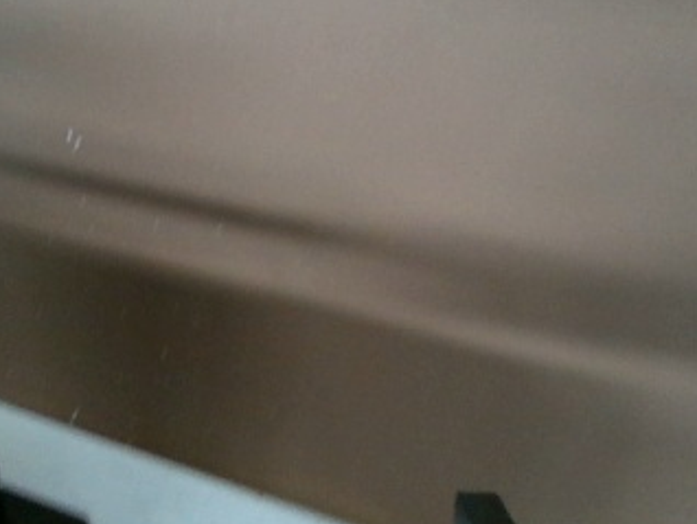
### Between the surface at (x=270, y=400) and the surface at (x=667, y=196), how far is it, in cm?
15.9 centimetres

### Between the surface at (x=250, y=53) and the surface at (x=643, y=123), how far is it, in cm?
11.3 centimetres

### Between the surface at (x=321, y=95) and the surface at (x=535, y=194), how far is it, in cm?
6.9 centimetres

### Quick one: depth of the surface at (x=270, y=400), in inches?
12.7 inches

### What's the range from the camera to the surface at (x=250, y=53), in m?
0.253 metres

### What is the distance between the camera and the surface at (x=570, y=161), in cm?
24.2 centimetres

